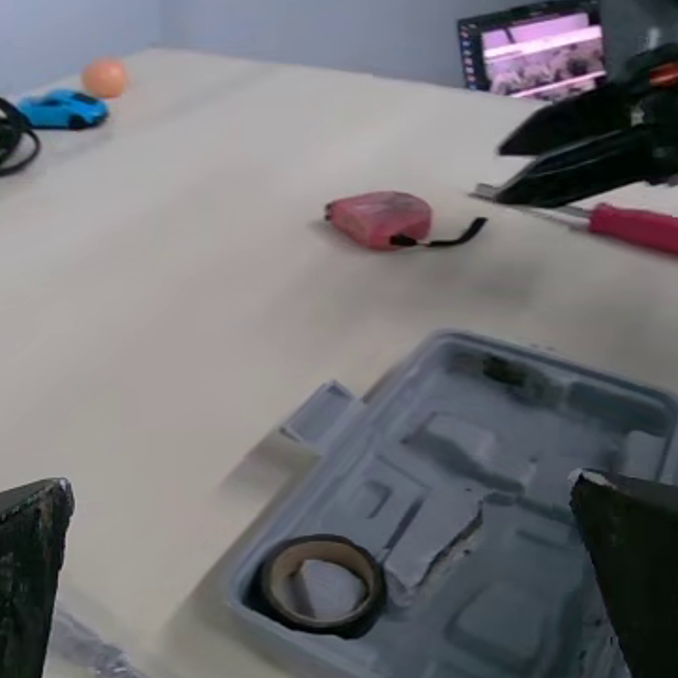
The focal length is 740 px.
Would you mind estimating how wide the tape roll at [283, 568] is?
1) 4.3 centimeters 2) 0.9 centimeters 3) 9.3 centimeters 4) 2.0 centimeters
1)

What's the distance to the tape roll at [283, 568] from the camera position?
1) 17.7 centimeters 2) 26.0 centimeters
2)

